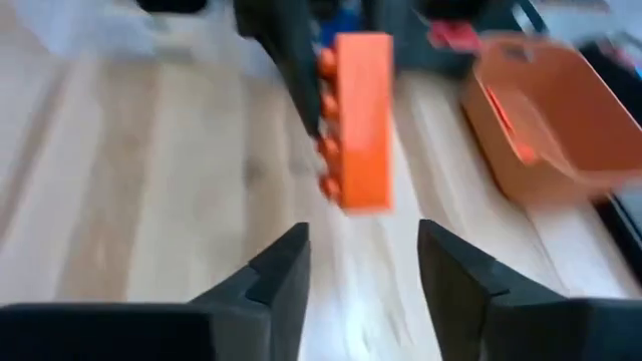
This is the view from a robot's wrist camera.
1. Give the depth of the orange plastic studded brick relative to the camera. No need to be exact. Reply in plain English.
Depth: 12 cm.
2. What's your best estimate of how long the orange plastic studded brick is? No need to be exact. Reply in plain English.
I make the orange plastic studded brick about 7 cm.
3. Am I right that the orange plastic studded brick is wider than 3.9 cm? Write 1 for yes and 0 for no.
0
